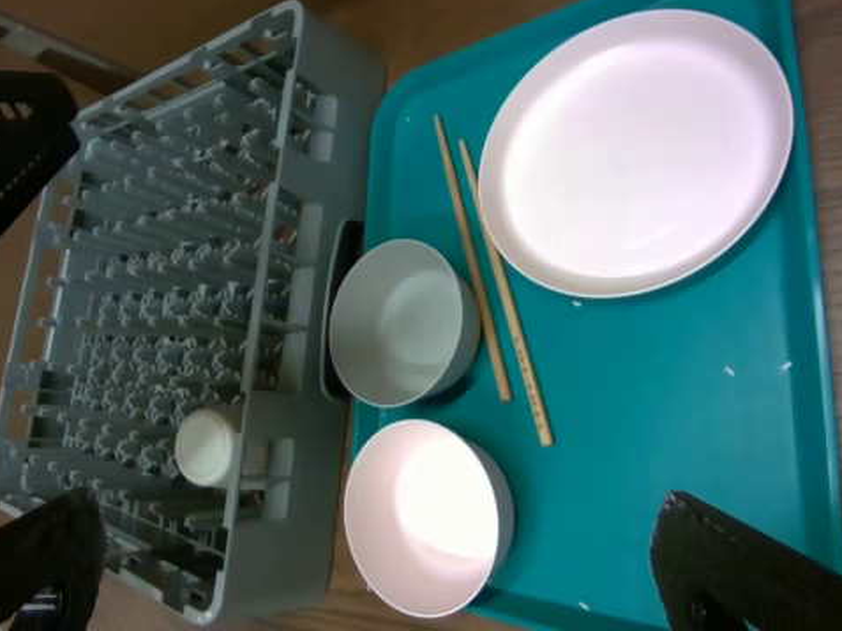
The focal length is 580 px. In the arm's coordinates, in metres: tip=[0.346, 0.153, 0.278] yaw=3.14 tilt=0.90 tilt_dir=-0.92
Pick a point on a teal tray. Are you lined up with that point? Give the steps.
Teal tray: at (666, 425)
Going straight down, the gripper lands at: (692, 474)
Gap right in the picture ≈ -0.011 m
Gap up in the picture ≈ 0.027 m
Picture right, in the arm's axes = (cos(yaw), sin(yaw)) = (cos(3.14), sin(3.14)) = (-1.000, 0.002)
Picture up, in the arm's axes = (-sin(yaw), cos(yaw)) = (-0.002, -1.000)
Move = gap right × picture right + gap up × picture up = -0.011 × (-1.000, 0.002) + 0.027 × (-0.002, -1.000) = (0.011, -0.027) m
Target = tip + move = (0.346, 0.153) + (0.011, -0.027) = (0.357, 0.126) m
Distance to move = √(0.011² + (-0.027)²) = 0.029 m
Lined up (within 0.02 m)? 0.029 ≥ 0.02, so no
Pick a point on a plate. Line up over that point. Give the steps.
Plate: at (638, 145)
Going straight down, the gripper lands at: (692, 474)
Gap right in the picture ≈ -0.008 m
Gap up in the picture ≈ 0.202 m
Picture right, in the arm's axes = (cos(yaw), sin(yaw)) = (cos(3.14), sin(3.14)) = (-1.000, 0.002)
Picture up, in the arm's axes = (-sin(yaw), cos(yaw)) = (-0.002, -1.000)
Move = gap right × picture right + gap up × picture up = -0.008 × (-1.000, 0.002) + 0.202 × (-0.002, -1.000) = (0.008, -0.202) m
Target = tip + move = (0.346, 0.153) + (0.008, -0.202) = (0.354, -0.049) m
Distance to move = √(0.008² + (-0.202)²) = 0.202 m
Lined up already (within 0.02 m)? 0.202 ≥ 0.02, so no
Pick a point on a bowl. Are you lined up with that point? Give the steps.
Bowl: at (403, 313)
Going straight down, the gripper lands at: (692, 474)
Gap right in the picture ≈ -0.195 m
Gap up in the picture ≈ 0.119 m
Picture right, in the arm's axes = (cos(yaw), sin(yaw)) = (cos(3.14), sin(3.14)) = (-1.000, 0.002)
Picture up, in the arm's axes = (-sin(yaw), cos(yaw)) = (-0.002, -1.000)
Move = gap right × picture right + gap up × picture up = -0.195 × (-1.000, 0.002) + 0.119 × (-0.002, -1.000) = (0.195, -0.119) m
Target = tip + move = (0.346, 0.153) + (0.195, -0.119) = (0.541, 0.034) m
Distance to move = √(0.195² + (-0.119)²) = 0.228 m
Lined up (within 0.02 m)? 0.228 ≥ 0.02, so no
